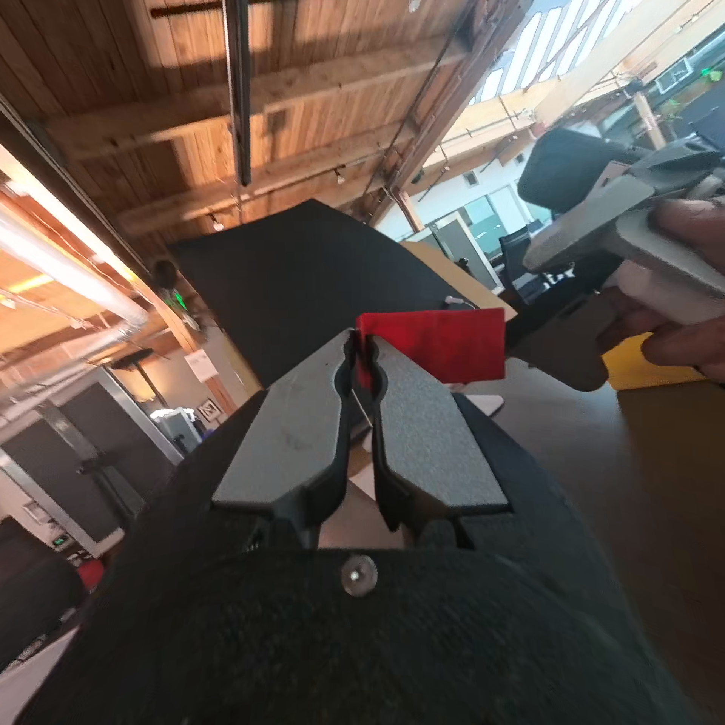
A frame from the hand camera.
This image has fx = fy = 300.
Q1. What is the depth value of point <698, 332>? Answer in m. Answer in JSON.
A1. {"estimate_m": 0.148}

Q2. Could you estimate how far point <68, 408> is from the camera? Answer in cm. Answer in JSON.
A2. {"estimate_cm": 59.6}

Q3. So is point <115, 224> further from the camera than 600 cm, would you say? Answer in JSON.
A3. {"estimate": false}

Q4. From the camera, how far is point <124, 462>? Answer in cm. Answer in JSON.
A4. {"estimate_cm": 61.9}

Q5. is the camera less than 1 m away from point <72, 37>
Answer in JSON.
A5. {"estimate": false}

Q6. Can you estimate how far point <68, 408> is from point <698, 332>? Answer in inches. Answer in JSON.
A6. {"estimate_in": 34.3}

